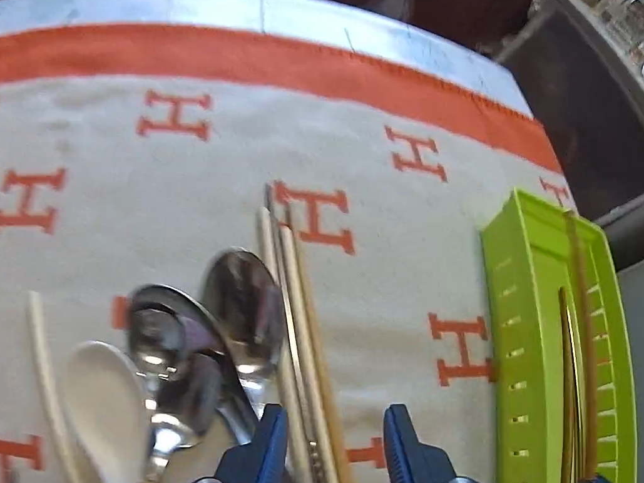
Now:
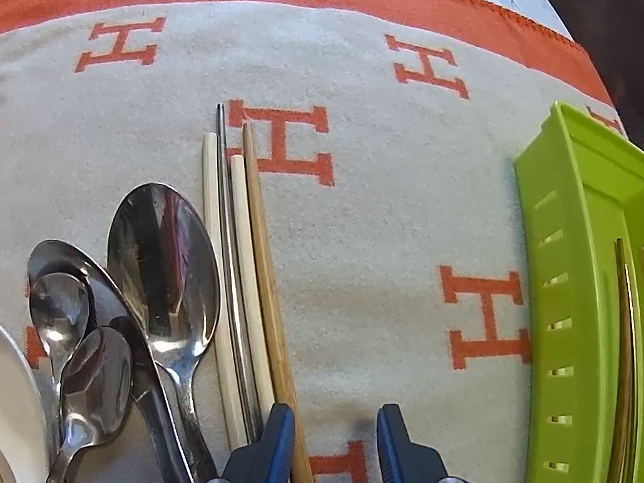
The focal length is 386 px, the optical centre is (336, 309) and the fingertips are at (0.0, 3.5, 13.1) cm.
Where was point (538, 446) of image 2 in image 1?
[504, 440]
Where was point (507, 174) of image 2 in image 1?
[475, 242]
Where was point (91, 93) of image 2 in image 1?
[156, 159]
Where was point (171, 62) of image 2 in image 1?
[223, 141]
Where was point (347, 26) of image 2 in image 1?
[356, 118]
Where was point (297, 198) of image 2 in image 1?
[329, 262]
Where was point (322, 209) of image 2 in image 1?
[347, 272]
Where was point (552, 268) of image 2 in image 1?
[508, 312]
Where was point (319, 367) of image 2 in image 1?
[350, 384]
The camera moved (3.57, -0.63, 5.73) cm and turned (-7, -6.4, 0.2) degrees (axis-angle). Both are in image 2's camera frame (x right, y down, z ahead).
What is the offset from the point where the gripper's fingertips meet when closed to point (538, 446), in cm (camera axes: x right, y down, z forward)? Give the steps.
Same point in image 1: (504, 440)
Lens distortion: significant, but it mostly cancels in the depth
Without the rotation = (504, 440) rotated by (7, 6.4, -0.2) degrees = (552, 394)
Shift in y = 394 - 446 = -52 px
Pixels from centre = 394 - 309 = 85 px
Depth = (focal length × move down - pixels from centre × move ahead) / shift = (386 × (-0.63) - 85 × 5.73) / (-52) = (-243.18 - 487.05) / (-52) = -730.23 / (-52) = 14.0 cm
Right of the camera ≈ 8.6 cm
Down from the camera ≈ 5.8 cm
Offset = (right, down, depth) - fingertips = (8.6, 5.8, 14.0) - (0.0, 3.5, 13.1) = (8.6, 2.3, 0.9) cm
Would closing now pinch that exact spot? no
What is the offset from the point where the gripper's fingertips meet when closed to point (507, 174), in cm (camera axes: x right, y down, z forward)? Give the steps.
Same point in image 1: (475, 242)
Lens distortion: too large to triangulate
Depth ≈ 18.3 cm
Right of the camera ≈ 9.1 cm
Down from the camera ≈ -7.2 cm
Offset = (right, down, depth) - fingertips = (9.1, -7.2, 18.3) - (0.0, 3.5, 13.1) = (9.1, -10.7, 5.2) cm
Would closing now pinch that exact spot? no
